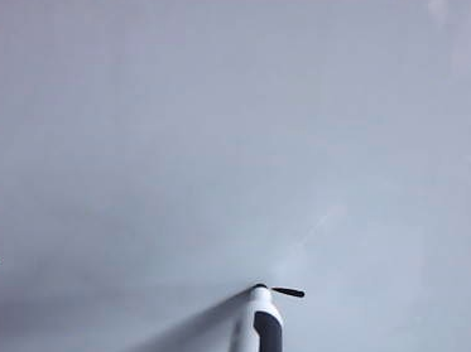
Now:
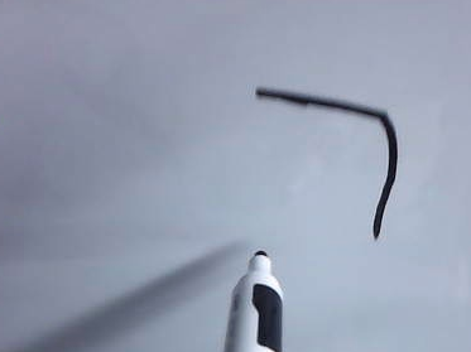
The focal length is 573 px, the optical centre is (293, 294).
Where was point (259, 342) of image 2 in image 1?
moved
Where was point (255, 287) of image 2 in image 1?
moved
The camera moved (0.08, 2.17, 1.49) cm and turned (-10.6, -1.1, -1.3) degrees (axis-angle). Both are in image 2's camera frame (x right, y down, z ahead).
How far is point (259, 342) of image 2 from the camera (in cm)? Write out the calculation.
Same point in image 1: it moved, so can't triangulate
Depth by eye: about 13.6 cm
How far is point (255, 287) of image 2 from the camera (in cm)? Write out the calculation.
Same point in image 1: it moved, so can't triangulate
Depth by eye: about 15.6 cm
